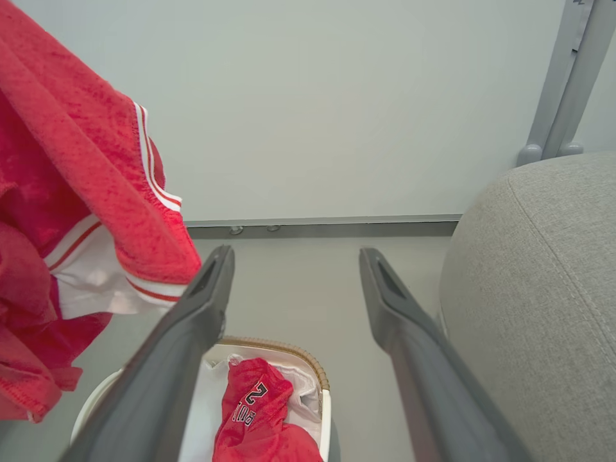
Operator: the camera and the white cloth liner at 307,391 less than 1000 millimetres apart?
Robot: Yes.
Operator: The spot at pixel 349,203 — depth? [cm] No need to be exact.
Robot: 74 centimetres.
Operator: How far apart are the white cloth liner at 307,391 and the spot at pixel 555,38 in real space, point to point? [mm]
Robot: 659 millimetres.
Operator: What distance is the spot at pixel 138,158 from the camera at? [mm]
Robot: 179 millimetres.
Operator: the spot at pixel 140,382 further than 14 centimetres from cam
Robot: No.
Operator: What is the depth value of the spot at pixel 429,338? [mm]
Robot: 76 millimetres.
